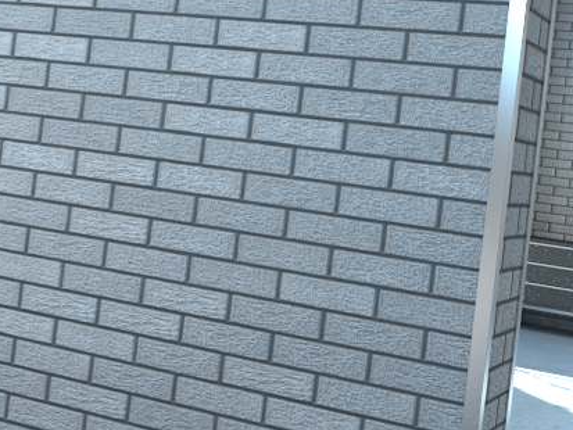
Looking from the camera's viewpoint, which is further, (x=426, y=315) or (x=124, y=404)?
(x=124, y=404)

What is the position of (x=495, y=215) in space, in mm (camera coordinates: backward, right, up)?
(-2687, 442, 2)

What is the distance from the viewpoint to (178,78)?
2.98 m

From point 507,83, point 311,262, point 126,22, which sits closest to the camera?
point 507,83

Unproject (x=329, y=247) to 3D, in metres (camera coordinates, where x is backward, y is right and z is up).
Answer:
(-2.84, 0.10, -0.07)

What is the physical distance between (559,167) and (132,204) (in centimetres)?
731

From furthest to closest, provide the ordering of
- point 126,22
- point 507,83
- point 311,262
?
point 126,22
point 311,262
point 507,83

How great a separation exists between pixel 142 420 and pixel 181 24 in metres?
0.97

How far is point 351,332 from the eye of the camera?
2816mm

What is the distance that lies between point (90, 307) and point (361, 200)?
758mm

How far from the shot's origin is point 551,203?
9921mm

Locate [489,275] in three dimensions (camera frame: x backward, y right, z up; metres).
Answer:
(-2.69, 0.43, -0.12)

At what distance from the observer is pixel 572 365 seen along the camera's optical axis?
8036 mm

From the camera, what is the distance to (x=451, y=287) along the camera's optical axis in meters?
2.73

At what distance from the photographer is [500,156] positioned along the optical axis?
8.79 ft

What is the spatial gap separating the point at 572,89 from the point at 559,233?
113cm

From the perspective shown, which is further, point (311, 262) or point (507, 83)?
point (311, 262)

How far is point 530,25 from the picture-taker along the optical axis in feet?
8.99

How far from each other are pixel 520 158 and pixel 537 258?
6788 millimetres

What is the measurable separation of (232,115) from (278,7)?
0.28 meters

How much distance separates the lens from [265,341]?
2897 millimetres

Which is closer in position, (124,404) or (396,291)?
(396,291)

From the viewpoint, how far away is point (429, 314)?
9.02 feet
